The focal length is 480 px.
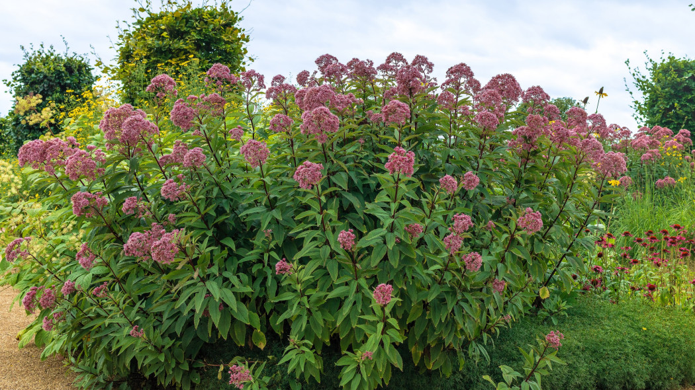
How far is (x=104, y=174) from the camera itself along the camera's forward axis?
3.73m

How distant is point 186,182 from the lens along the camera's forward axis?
3625mm

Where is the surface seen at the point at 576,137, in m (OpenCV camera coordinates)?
(1.97, -0.50, 4.10)

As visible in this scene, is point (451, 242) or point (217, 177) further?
point (217, 177)

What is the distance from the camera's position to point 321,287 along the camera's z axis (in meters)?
3.34

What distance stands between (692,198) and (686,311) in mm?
4723

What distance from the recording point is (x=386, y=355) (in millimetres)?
3180

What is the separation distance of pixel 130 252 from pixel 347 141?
1833mm

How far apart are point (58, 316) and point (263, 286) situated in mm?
1826

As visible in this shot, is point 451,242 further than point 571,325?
No

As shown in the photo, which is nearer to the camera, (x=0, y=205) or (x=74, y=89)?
(x=0, y=205)

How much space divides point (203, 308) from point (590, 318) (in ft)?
13.6

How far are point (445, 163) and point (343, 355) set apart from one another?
5.87ft

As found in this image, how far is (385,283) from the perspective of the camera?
312 centimetres

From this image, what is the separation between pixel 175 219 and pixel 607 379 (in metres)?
4.06

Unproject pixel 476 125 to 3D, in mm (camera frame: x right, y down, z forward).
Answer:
(1076, -581, 3967)

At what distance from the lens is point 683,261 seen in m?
7.09

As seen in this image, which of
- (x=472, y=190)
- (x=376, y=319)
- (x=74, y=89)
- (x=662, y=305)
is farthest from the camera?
(x=74, y=89)

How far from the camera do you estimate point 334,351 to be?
413 cm

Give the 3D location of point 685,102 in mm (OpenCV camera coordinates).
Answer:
(10117, -2784, 14281)

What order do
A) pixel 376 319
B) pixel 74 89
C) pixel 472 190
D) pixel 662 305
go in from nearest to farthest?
pixel 376 319, pixel 472 190, pixel 662 305, pixel 74 89

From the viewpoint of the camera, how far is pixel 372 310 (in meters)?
3.39

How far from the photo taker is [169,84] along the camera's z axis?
3963mm
